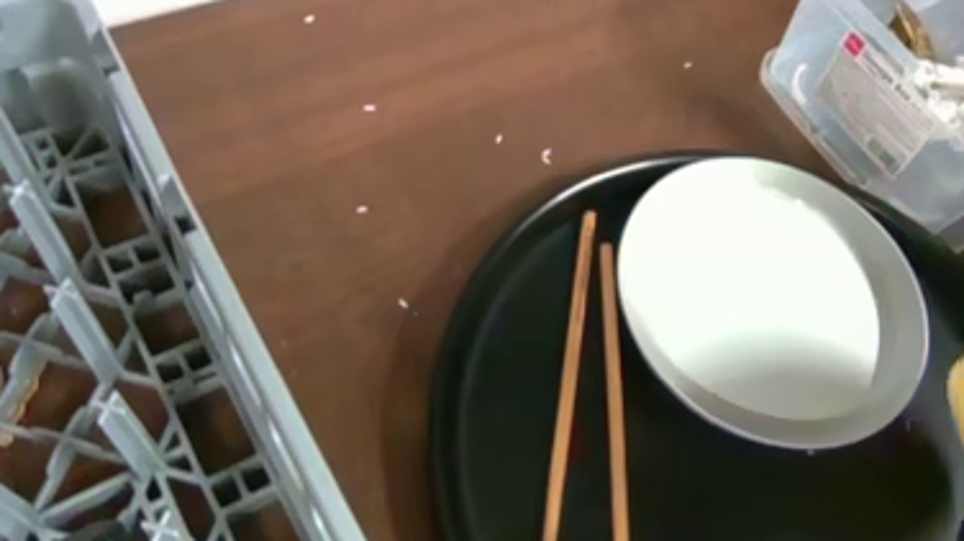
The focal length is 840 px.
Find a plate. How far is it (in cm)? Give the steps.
Pixel: (770, 293)
Edges: (624, 230), (919, 378)
Span in pixels = sqrt((919 - 624)**2 + (378 - 230)**2) = 330 px
Actual span ~ 18.8 cm
Distance = focal length * actual span / span in pixels = 840 * 18.8 / 330 = 47.9 cm
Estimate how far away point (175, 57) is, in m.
0.516
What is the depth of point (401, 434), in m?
0.419
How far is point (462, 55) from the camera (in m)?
0.561
